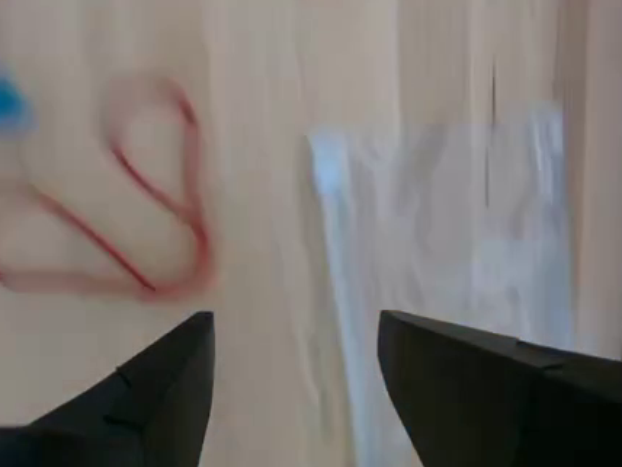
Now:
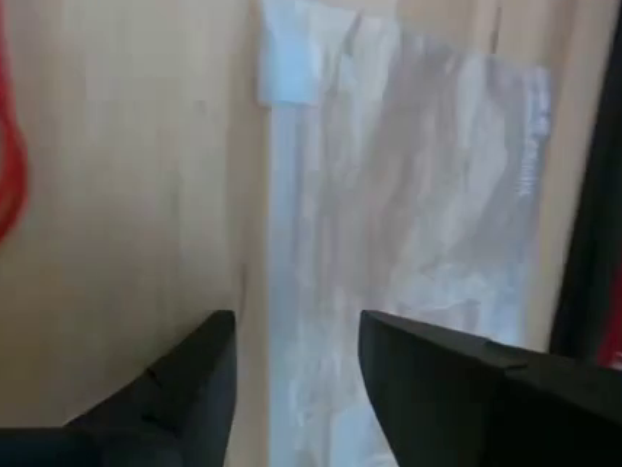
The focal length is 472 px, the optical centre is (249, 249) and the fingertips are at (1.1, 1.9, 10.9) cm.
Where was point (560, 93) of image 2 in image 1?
[583, 113]
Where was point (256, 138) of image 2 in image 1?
[318, 208]
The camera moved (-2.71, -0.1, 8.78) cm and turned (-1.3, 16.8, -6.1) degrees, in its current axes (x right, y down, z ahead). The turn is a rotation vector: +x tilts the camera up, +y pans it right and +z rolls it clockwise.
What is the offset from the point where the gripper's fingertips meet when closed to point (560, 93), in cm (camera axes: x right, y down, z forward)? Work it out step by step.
In image 1: (583, 113)
Lens distortion: small
Corrected for the turn = (583, 113) rotated by (1.3, -16.8, 6.1) degrees = (419, 146)
Disparity in x = 419 - 560 = -141 px
Pixels from centre = 419 - 249 = 170 px
Depth = (focal length * move right - pixels from centre * move ahead) / disparity = (472 * (-2.71) - 170 * 8.78) / (-141) = (-1279.12 - 1492.6) / (-141) = -2771.72 / (-141) = 19.7 cm
Right of the camera ≈ 13.2 cm
Down from the camera ≈ -6.5 cm
From the fingertips = (right, down, depth) - fingertips = (13.2, -6.5, 19.7) - (1.1, 1.9, 10.9) = (12.1, -8.4, 8.8) cm
Is that point where the fingertips would close? no
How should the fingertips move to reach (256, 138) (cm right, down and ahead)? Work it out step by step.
In image 1: (318, 208)
Lens distortion: small
Corrected for the turn = (318, 208) rotated by (1.3, -16.8, 6.1) degrees = (183, 197)
Disparity in x = 183 - 256 = -73 px
Pixels from centre = 183 - 249 = -66 px
Depth = (focal length * move right - pixels from centre * move ahead) / disparity = (472 * (-2.71) - (-66) * 8.78) / (-73) = (-1279.12 - (-579.48)) / (-73) = -699.64 / (-73) = 9.6 cm
Right of the camera = (x - centre x) * depth / focal length = (256 - 249) * 9.6 / 472 = 0.1 cm
Down from the camera = (y - centre y) * depth / focal length = (138 - 249) * 9.6 / 472 = -2.3 cm
From the fingertips = (right, down, depth) - fingertips = (0.1, -2.3, 9.6) - (1.1, 1.9, 10.9) = (-1.0, -4.2, -1.3) cm
Is that point where the fingertips would close? no
